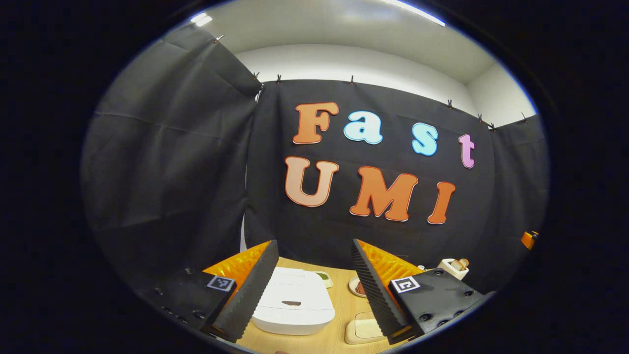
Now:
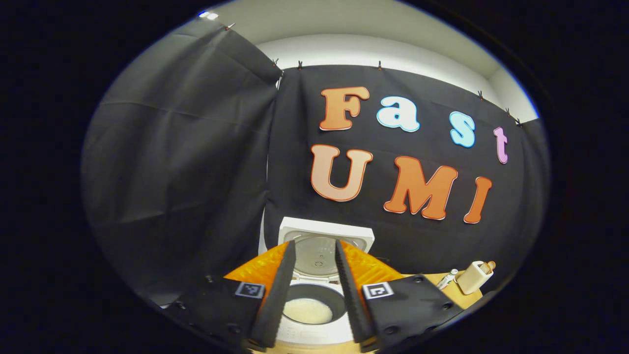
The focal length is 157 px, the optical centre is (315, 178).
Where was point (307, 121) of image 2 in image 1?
[282, 134]
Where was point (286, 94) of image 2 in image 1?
[264, 108]
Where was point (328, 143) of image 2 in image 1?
[299, 155]
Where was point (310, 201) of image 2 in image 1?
[285, 207]
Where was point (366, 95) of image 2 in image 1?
[336, 110]
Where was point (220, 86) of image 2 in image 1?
[206, 102]
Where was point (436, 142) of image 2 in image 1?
[397, 153]
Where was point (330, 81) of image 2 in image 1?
[305, 97]
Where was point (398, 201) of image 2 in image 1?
[362, 206]
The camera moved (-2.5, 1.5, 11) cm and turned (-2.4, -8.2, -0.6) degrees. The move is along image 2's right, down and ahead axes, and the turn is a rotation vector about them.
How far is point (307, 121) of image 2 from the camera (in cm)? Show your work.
In image 1: (282, 134)
Lens distortion: too large to triangulate
Depth ~ 84.4 cm
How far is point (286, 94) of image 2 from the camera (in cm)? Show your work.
In image 1: (264, 108)
Lens distortion: too large to triangulate
Depth ~ 88.5 cm
